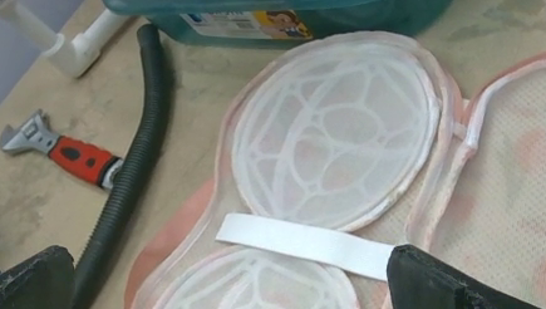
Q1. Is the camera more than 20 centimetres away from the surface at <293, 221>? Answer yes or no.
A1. yes

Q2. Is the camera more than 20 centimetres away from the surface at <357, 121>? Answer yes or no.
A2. yes

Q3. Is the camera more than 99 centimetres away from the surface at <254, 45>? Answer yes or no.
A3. no

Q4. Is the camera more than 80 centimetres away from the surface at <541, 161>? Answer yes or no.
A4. no

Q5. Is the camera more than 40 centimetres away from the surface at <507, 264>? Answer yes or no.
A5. no

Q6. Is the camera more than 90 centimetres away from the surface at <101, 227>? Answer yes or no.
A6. no

